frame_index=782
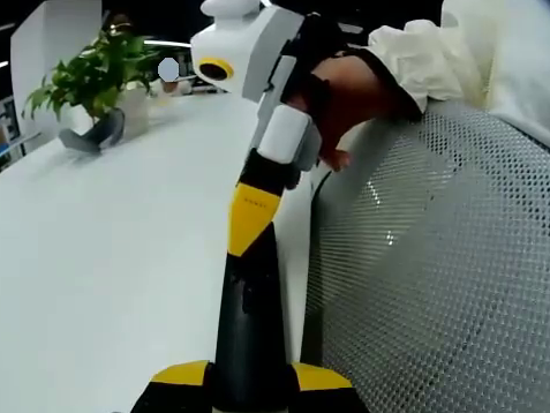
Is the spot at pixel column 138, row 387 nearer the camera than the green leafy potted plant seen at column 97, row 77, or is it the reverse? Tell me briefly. It's the spot at pixel column 138, row 387.
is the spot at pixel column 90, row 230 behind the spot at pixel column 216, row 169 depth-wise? No.
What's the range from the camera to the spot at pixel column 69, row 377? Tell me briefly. 7.9cm.
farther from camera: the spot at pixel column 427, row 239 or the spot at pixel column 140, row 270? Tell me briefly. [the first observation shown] I'd go with the spot at pixel column 140, row 270.
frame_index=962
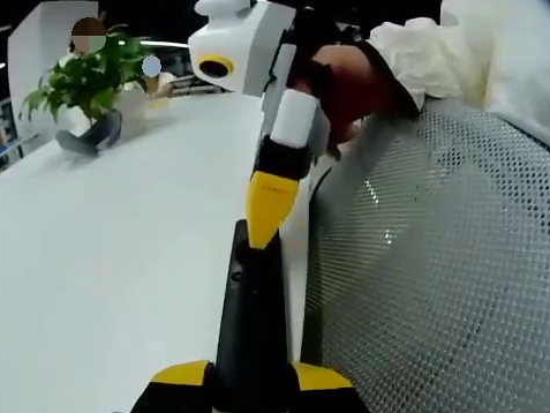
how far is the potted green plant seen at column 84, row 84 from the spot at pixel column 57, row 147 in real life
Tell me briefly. Best guess: 39.7cm.
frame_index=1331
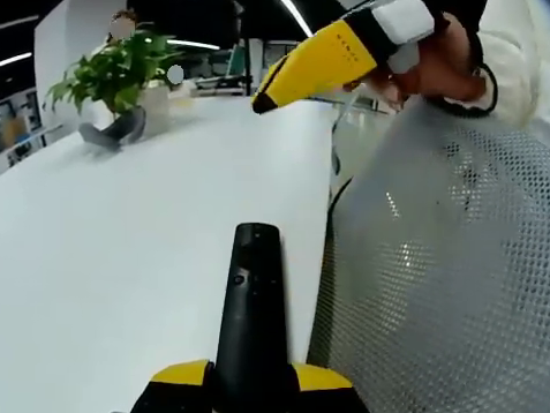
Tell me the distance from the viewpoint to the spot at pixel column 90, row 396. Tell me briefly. It's roughly 7.4cm from the lens.
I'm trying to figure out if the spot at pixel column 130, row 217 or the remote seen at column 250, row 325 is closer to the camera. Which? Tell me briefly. The remote seen at column 250, row 325 is closer.
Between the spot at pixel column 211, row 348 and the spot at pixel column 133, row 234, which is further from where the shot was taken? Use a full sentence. The spot at pixel column 133, row 234 is the farther one.
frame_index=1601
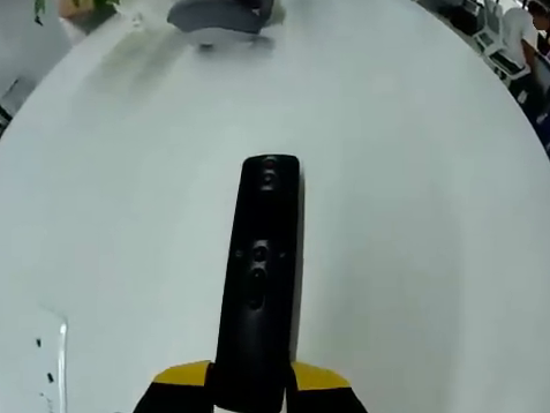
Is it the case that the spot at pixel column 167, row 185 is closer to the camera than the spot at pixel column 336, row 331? No.
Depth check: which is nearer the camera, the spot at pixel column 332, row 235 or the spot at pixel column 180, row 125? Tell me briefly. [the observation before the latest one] The spot at pixel column 332, row 235 is in front.
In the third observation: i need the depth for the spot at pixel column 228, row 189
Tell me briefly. Depth: 28.5cm.
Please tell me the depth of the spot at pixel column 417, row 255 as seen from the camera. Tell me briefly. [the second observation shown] Somewhere near 12.5cm.
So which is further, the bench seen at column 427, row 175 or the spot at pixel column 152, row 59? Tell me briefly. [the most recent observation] Looks like the spot at pixel column 152, row 59.
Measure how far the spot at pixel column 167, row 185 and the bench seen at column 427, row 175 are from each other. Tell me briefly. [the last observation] Around 19.1cm.
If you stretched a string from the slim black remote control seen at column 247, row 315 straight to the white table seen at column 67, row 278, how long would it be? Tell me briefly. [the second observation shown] Around 16.5cm, point to point.
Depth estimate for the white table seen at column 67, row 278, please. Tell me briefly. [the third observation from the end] Estimated at 14.5cm.
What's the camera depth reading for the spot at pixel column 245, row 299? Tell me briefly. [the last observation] I'd say 11.3cm.
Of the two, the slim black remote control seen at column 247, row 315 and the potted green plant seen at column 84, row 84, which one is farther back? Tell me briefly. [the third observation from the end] The potted green plant, it's more distant.
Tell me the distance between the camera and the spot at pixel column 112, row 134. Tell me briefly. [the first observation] It's 46.4cm away.
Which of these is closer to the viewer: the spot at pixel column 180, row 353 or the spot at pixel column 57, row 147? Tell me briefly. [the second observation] The spot at pixel column 180, row 353 is in front.
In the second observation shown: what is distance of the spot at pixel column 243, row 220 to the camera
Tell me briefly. Its depth is about 19.8cm.
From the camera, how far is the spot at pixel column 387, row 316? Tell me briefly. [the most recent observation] That's 11.8cm.
